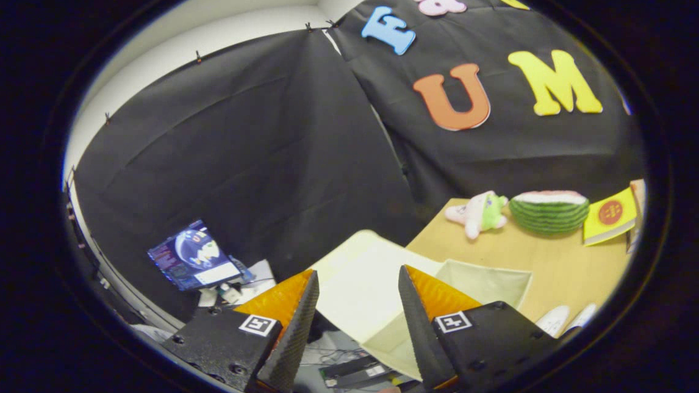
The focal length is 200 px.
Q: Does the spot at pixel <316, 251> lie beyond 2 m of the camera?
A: No.
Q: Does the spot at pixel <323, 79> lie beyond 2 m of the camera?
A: No.
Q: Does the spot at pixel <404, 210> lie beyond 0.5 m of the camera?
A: Yes.
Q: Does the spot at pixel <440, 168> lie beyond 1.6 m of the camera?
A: No.
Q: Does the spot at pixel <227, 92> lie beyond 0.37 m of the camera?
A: Yes.
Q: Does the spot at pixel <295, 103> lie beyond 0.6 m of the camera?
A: Yes.
